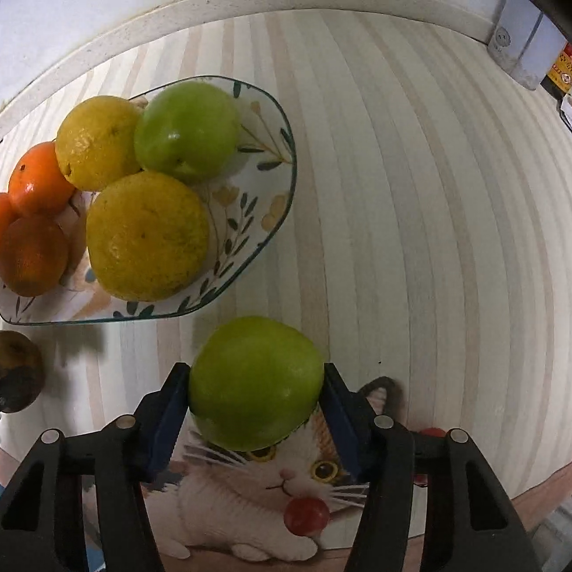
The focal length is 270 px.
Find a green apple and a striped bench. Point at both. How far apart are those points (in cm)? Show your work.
Green apple: at (255, 381), depth: about 9.2 cm
Striped bench: at (431, 220), depth: about 12.7 cm
Offset across the image: about 12.5 cm
Depth offset = 12.7 - 9.2 = 3.5 cm
Distance = sqrt(offset across the image^2 + depth offset^2) = sqrt(12.5^2 + 3.5^2) = 13.0 cm
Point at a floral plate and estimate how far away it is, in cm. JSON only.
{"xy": [277, 145], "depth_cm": 12.1}
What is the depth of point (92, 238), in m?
0.098
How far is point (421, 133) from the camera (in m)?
0.130
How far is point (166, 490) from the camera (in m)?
0.142
